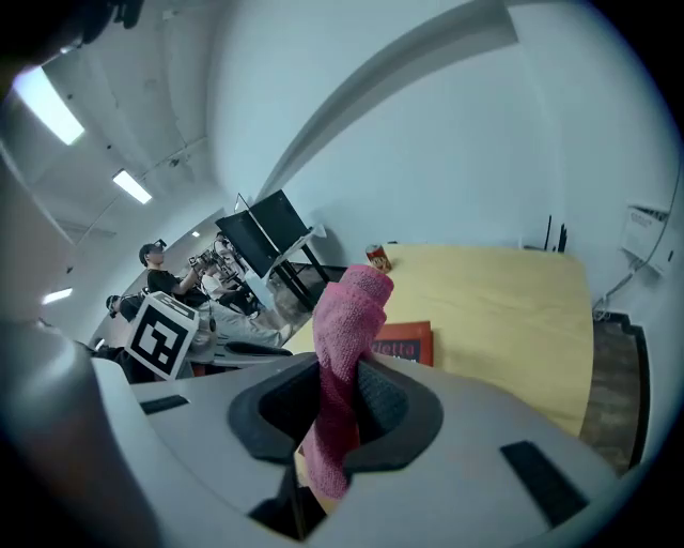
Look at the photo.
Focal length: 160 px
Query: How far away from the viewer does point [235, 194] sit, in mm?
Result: 2588 millimeters.
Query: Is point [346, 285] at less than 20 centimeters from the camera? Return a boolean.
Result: True
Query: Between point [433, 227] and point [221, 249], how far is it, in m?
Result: 3.920 meters.
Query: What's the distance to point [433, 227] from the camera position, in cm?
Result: 98.0 centimeters.
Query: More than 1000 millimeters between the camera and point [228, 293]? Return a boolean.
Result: True
